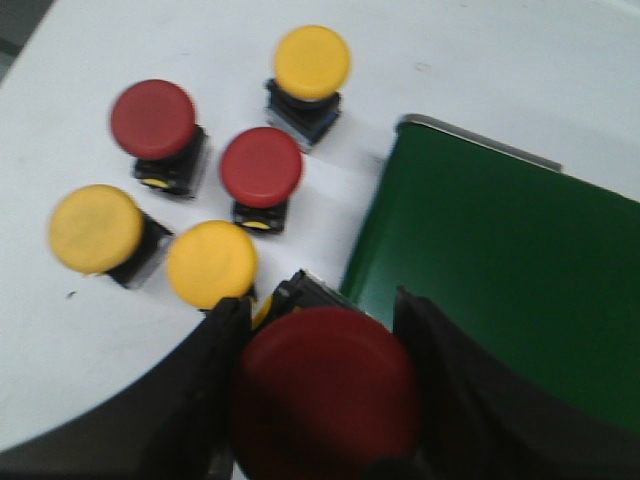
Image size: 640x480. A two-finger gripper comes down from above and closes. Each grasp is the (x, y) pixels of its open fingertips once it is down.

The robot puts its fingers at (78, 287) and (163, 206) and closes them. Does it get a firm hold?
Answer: Yes

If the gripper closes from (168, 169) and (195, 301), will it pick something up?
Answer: No

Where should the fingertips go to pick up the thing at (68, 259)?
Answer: [[85, 178], [136, 309]]

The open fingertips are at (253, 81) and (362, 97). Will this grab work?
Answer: Yes

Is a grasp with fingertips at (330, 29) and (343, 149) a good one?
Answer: Yes

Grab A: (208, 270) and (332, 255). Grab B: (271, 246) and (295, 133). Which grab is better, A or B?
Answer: B

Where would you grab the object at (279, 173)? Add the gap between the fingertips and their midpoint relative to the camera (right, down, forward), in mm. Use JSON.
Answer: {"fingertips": [[202, 189], [322, 179]], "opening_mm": 61, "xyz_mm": [-29, -17, 251]}

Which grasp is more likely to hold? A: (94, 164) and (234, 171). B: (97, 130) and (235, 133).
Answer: B

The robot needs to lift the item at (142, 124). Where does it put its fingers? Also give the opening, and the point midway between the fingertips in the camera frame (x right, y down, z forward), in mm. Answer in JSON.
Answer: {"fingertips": [[109, 171], [220, 115]], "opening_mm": 62, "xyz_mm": [-79, -38, 252]}

